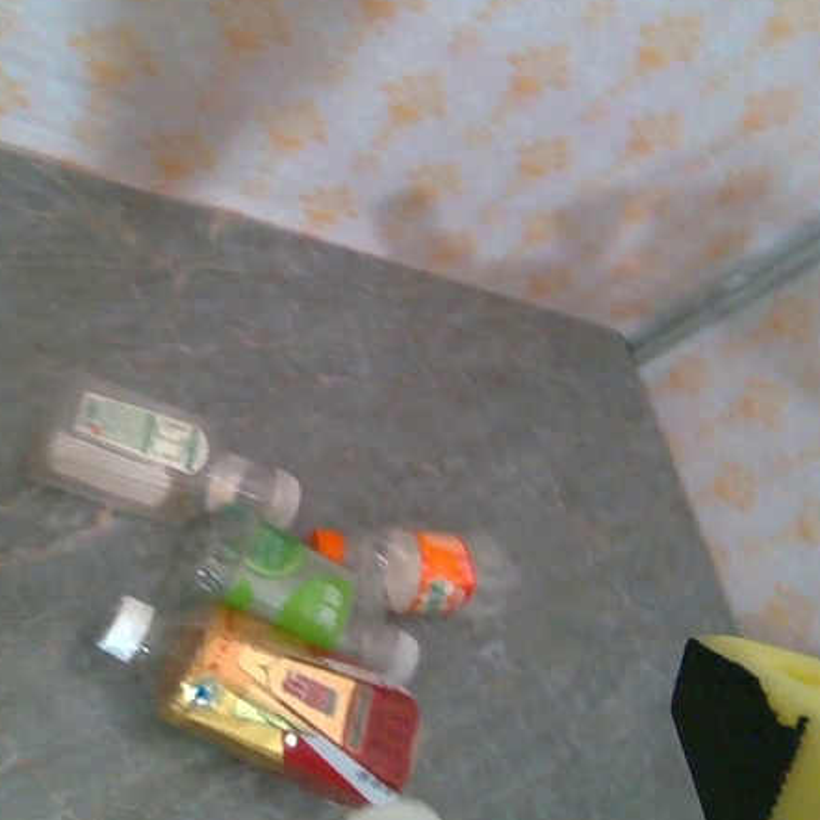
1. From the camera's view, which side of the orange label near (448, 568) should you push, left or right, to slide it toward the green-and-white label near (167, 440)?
right
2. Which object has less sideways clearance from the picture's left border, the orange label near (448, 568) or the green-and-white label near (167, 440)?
the green-and-white label
